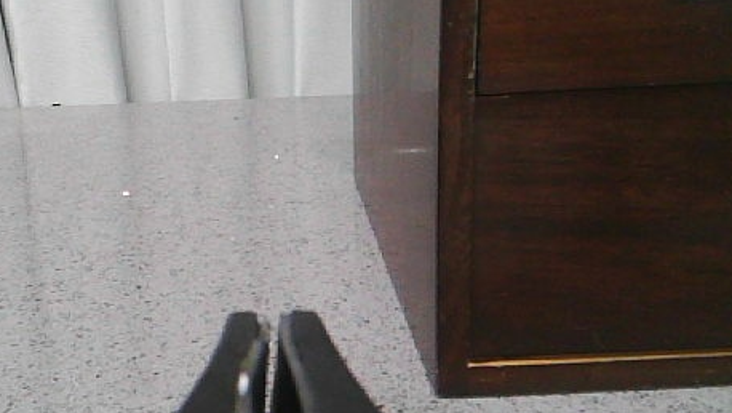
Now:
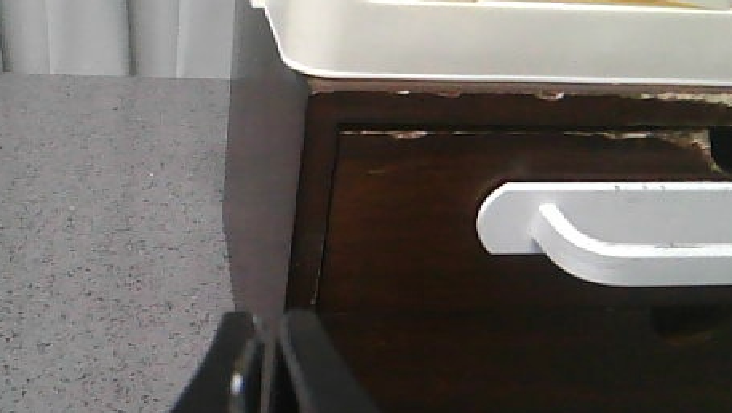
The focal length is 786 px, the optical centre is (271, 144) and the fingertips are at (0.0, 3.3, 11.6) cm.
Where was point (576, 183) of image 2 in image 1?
out of view
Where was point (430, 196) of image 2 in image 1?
out of view
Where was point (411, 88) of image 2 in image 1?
out of view
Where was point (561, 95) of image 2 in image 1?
out of view
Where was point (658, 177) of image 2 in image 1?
out of view
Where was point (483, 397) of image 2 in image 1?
[691, 213]
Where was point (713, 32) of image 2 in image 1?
out of view
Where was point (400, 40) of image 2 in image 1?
out of view
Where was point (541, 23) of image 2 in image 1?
out of view
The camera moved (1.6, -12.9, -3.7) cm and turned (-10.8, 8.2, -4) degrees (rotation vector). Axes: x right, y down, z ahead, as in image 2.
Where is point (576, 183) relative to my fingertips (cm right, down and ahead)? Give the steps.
In image 1: out of view, so can't triangulate
Estimated depth ≈ 28.8 cm
Right of the camera = (x − centre x) × depth ÷ focal length = (576 − 271) × 28.8 ÷ 786 = 11.2 cm
Down from the camera = (y − centre y) × depth ÷ focal length = (183 − 144) × 28.8 ÷ 786 = 1.4 cm
From the fingertips = (right, down, depth) − fingertips = (11.2, 1.4, 28.8) − (0.0, 3.3, 11.6) = (11.2, -1.9, 17.2) cm
If I closed now, would that point be between the fingertips? no
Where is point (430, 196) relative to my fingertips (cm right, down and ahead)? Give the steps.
In image 1: out of view, so can't triangulate
Estimated depth ≈ 28.5 cm
Right of the camera = (x − centre x) × depth ÷ focal length = (430 − 271) × 28.5 ÷ 786 = 5.8 cm
Down from the camera = (y − centre y) × depth ÷ focal length = (196 − 144) × 28.5 ÷ 786 = 1.9 cm
From the fingertips = (right, down, depth) − fingertips = (5.8, 1.9, 28.5) − (0.0, 3.3, 11.6) = (5.8, -1.4, 16.9) cm
If I closed now, would that point be between the fingertips? no
